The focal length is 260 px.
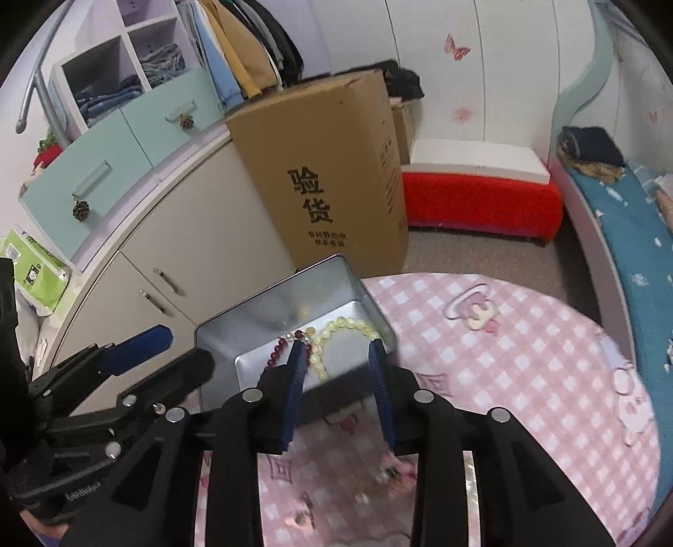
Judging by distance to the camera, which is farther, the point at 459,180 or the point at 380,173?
the point at 459,180

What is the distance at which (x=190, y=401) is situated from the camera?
0.22 metres

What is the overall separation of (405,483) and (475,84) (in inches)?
54.43

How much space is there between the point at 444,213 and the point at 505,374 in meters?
1.05

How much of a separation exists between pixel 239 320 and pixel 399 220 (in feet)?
2.93

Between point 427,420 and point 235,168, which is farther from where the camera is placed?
point 235,168

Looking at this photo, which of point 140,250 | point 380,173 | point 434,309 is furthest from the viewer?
point 380,173

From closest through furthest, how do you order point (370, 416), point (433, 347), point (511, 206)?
point (370, 416)
point (433, 347)
point (511, 206)

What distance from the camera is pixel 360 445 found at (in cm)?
16.6

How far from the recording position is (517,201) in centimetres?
88.1

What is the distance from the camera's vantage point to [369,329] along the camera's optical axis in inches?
8.95

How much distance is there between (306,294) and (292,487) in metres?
0.17

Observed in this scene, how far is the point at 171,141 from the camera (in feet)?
2.04

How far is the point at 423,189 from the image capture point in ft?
3.39

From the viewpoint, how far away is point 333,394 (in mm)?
158

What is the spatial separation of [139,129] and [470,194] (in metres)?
1.23

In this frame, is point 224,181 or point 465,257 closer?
point 224,181

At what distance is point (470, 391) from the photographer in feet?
0.55

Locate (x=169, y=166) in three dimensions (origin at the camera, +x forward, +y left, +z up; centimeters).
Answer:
(64.9, 52.8, 34.4)

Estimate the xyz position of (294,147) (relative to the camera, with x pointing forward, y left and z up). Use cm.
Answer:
(68.0, 12.0, 36.3)

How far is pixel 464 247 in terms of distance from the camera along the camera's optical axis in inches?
44.97

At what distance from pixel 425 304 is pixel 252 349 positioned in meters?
0.17

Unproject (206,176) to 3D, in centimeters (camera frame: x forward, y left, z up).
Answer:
(68.3, 39.4, 29.8)
